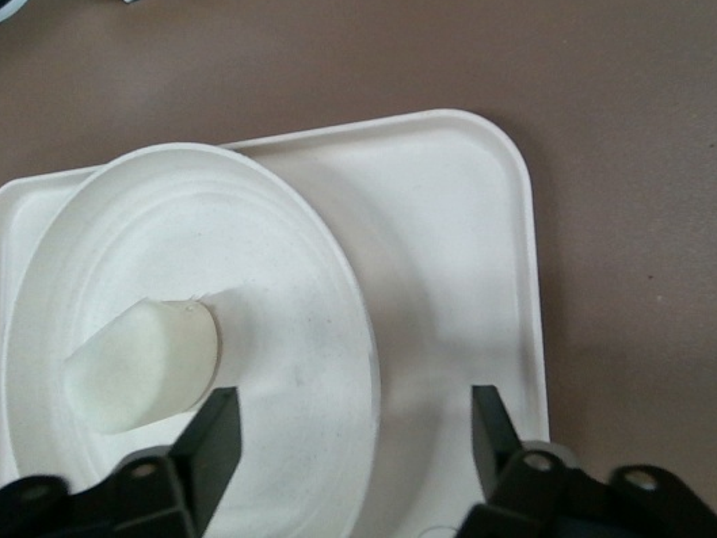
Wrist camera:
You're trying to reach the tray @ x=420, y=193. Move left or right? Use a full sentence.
To grasp the tray, the jaws have to slide right.
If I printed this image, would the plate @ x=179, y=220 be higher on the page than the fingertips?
Yes.
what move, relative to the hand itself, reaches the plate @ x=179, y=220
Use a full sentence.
Relative to the jaws and in their own frame, the plate is 8.5 centimeters to the left, 4.8 centimeters up and 8.3 centimeters forward.
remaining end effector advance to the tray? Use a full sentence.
Counting only the direction the gripper points, the tray is ahead of the jaw tips by 5.1 centimeters.
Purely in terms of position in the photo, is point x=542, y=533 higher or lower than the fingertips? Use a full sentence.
Point x=542, y=533 is lower in the photo.
